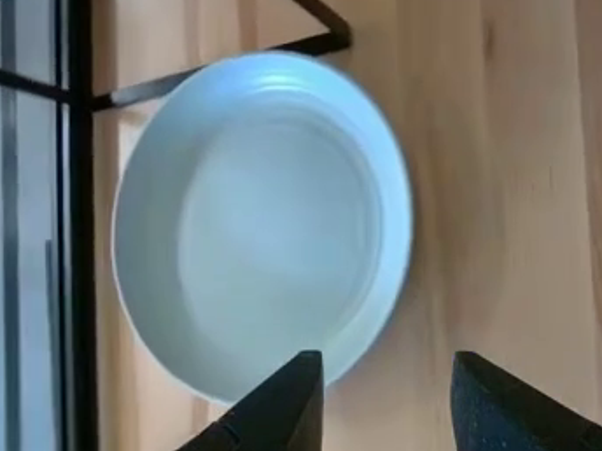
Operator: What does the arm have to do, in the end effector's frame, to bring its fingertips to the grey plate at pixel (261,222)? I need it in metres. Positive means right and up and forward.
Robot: -0.059, -0.028, 0.231
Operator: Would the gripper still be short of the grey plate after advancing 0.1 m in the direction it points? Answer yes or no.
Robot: yes
